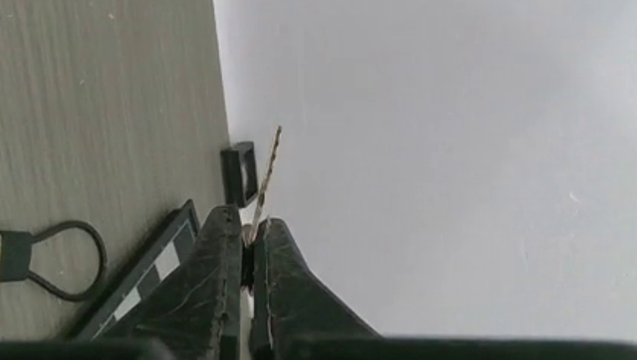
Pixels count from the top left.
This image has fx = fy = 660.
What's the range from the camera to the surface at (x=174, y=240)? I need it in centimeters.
61.8 centimeters.

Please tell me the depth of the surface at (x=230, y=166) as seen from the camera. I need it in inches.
30.1 inches.

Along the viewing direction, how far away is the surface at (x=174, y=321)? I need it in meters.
0.078 meters.

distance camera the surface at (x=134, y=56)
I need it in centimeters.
59.4 centimeters.

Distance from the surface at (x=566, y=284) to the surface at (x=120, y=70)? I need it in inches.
20.6 inches.

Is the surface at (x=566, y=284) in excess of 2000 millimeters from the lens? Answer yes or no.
No.

